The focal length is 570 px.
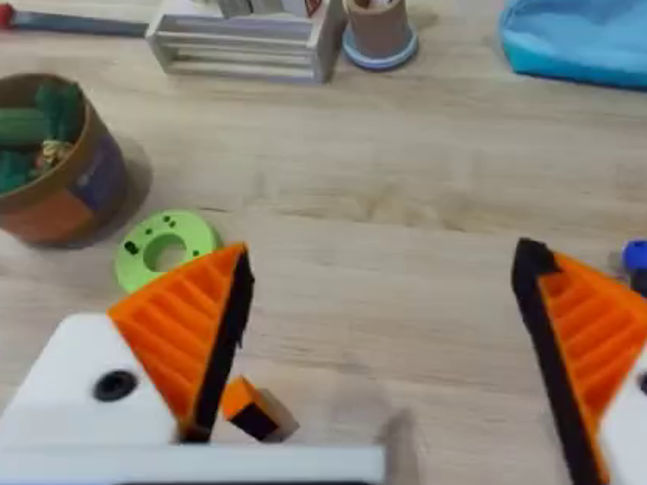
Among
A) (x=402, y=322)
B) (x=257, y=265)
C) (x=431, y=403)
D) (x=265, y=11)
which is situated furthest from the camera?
(x=265, y=11)

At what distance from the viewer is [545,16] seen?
0.520 meters

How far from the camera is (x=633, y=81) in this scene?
0.521 m

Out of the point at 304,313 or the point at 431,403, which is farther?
the point at 304,313

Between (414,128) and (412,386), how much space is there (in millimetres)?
254

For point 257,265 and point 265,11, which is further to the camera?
point 265,11

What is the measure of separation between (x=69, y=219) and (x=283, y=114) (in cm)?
22.4

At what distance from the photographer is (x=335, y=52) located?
24.11 inches

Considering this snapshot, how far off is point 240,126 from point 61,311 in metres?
0.240

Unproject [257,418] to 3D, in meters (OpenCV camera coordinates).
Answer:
(-0.043, 0.118, 0.387)

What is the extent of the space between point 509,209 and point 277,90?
27.3cm

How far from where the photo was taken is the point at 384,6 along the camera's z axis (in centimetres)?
54.2

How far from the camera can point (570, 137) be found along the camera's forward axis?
51.9cm

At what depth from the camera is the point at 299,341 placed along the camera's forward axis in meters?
0.468

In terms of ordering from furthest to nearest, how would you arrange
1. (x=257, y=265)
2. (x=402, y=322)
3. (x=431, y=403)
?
(x=257, y=265), (x=402, y=322), (x=431, y=403)

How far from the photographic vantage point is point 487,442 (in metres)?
0.407

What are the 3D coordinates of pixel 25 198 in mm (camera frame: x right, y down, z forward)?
(-232, -35, 468)

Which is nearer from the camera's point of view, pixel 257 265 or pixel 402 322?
pixel 402 322

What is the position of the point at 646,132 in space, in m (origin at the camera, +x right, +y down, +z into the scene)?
(0.303, -0.103, 0.509)

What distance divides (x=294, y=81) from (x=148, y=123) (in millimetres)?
158

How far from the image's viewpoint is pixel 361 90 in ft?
1.926

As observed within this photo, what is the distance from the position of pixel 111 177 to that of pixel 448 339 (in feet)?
1.079

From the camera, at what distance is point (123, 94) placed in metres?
0.638
